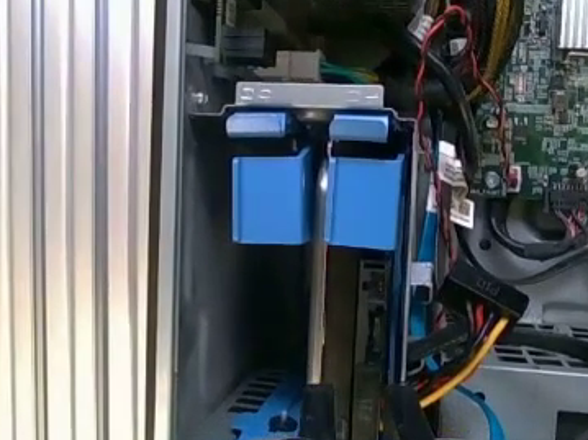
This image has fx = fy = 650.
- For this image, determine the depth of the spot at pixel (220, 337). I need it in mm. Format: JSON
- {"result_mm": 250}
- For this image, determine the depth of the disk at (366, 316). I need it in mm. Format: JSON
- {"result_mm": 197}
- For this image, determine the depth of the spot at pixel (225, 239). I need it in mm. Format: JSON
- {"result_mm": 245}
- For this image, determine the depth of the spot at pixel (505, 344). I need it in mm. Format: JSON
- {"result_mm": 264}
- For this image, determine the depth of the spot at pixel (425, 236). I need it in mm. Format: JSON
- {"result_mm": 248}
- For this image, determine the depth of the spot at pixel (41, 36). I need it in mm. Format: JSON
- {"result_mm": 385}
